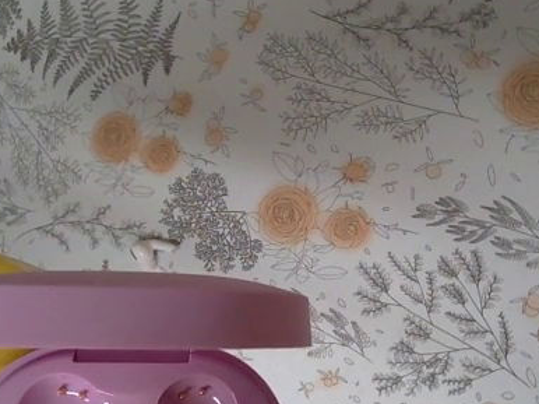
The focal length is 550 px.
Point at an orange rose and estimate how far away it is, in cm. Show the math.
Position in the image: (288, 211)
Edges: (257, 214), (317, 214)
Size in the image = 317 - 257 = 60 px
Physical size: about 4.1 cm
Distance = focal length * physical size / size in the image = 550 * 4.1 / 60 = 37.6 cm
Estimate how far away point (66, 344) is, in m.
0.066
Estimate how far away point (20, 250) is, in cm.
42.4
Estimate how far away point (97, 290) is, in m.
0.067
